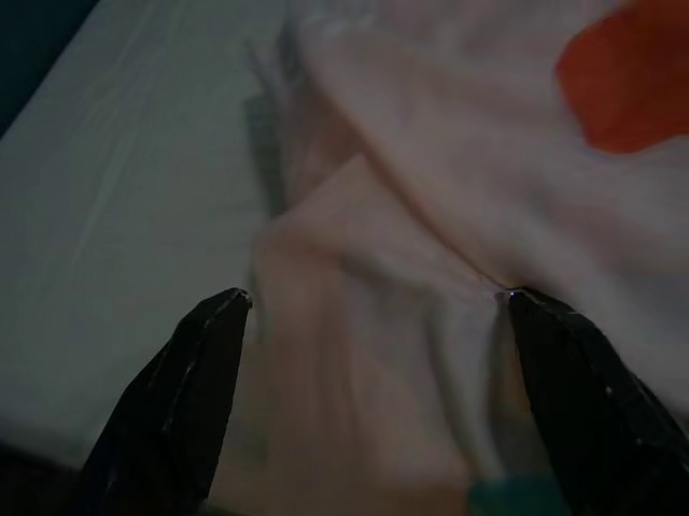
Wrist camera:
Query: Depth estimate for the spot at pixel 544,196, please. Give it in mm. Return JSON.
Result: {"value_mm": 106}
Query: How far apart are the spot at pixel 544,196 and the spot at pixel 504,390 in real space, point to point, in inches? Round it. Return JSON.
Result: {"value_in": 2}
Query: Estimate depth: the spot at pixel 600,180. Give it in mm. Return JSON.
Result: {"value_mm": 105}
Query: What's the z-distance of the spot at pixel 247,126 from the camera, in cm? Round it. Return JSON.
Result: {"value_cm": 40}
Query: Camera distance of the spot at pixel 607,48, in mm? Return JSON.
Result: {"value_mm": 111}
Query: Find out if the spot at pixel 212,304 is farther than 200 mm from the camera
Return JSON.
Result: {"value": false}
